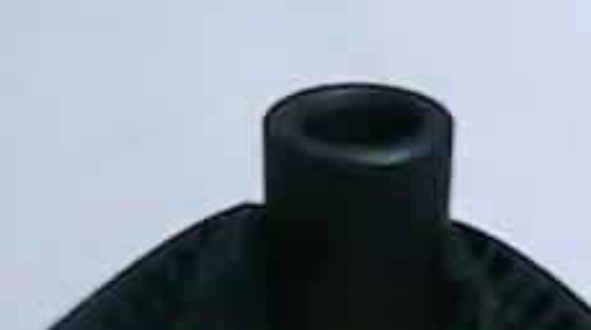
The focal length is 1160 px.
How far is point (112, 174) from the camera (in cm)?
30.0
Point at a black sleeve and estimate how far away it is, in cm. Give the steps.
Position in the image: (357, 204)
Edges: (267, 275), (450, 275)
Apparent size = 450 - 267 = 183 px
Real size ≈ 2.0 cm
Depth = focal length * real size / apparent size = 1160 * 2.0 / 183 = 12.7 cm
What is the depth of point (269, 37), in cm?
33.3
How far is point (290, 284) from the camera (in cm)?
12.7
